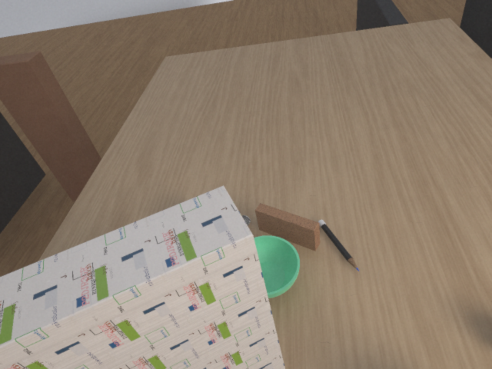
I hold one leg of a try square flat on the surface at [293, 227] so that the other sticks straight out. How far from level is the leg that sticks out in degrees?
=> 1 degree.
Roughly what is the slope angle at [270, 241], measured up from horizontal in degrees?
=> 74 degrees.
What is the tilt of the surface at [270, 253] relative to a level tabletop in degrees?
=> 49 degrees.
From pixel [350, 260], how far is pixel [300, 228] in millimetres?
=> 79mm.
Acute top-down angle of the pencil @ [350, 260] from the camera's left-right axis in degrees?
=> 69 degrees.
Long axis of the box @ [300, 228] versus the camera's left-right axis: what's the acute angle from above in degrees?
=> 33 degrees.
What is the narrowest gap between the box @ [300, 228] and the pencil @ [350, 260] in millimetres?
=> 15mm.
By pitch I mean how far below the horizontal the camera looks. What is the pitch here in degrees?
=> 41 degrees.
